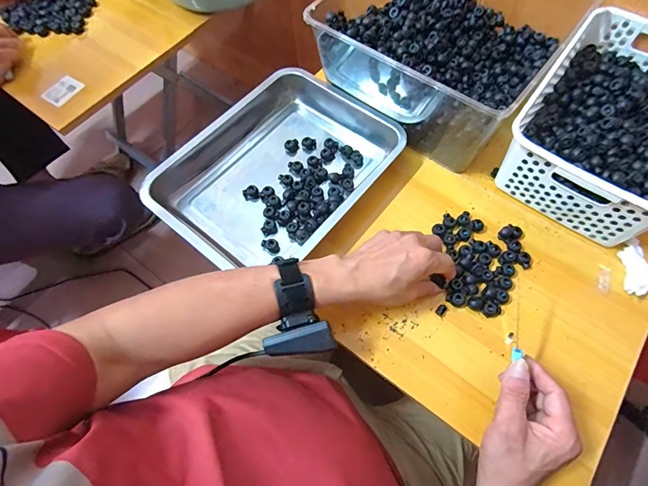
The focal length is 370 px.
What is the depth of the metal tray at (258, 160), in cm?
52.4
